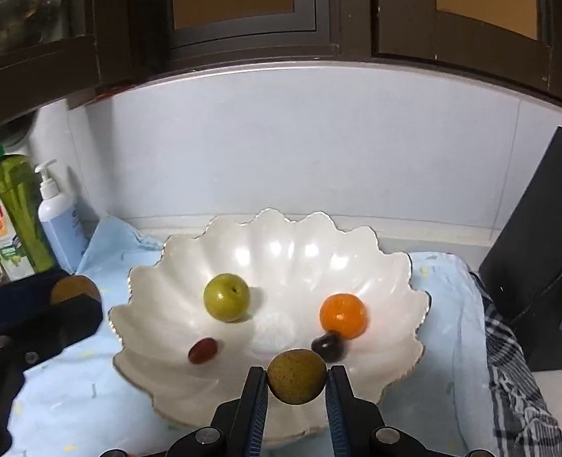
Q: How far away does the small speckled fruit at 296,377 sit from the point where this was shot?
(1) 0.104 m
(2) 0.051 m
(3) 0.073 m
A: (1)
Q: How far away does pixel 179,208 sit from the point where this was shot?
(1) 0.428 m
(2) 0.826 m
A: (1)
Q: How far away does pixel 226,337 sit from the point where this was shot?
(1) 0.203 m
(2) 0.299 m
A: (2)
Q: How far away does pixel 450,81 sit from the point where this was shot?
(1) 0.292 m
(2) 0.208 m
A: (1)
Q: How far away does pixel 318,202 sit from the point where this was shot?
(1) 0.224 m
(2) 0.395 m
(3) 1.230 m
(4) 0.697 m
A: (2)
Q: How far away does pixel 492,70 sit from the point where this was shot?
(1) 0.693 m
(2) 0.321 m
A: (2)
